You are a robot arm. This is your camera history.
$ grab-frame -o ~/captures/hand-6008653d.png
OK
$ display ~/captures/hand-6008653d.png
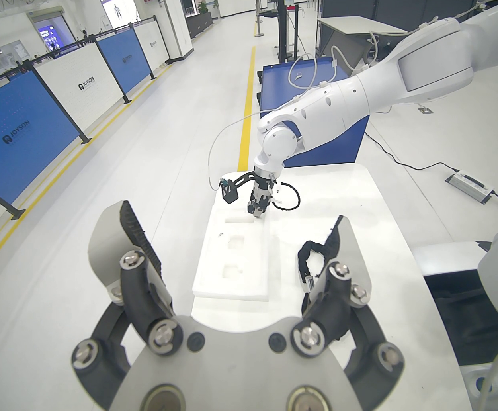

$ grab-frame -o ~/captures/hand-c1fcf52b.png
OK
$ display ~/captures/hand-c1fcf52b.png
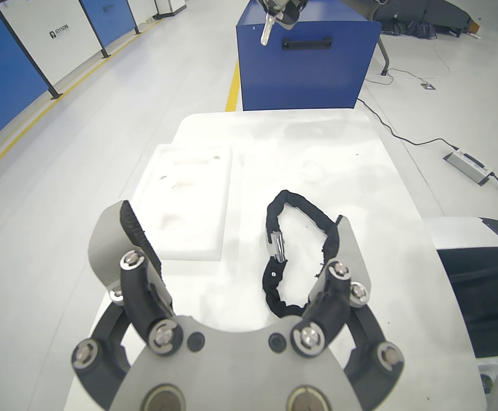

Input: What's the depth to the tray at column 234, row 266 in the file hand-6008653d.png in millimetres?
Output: I'd estimate 529 mm.
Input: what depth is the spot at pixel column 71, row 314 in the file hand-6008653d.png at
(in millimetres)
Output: 1086 mm from the camera.
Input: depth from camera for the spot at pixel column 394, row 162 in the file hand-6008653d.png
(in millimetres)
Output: Approximately 1600 mm.
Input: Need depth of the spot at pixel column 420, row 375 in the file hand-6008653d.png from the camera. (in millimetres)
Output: Looks like 349 mm.
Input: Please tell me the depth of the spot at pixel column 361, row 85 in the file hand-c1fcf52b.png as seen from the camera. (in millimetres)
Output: 616 mm from the camera.
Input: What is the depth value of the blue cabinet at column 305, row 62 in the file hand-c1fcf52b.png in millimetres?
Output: It's roughly 578 mm from the lens.
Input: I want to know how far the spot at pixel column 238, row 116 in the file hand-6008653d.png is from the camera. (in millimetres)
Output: The camera is 2483 mm from the spot at pixel column 238, row 116 in the file hand-6008653d.png.
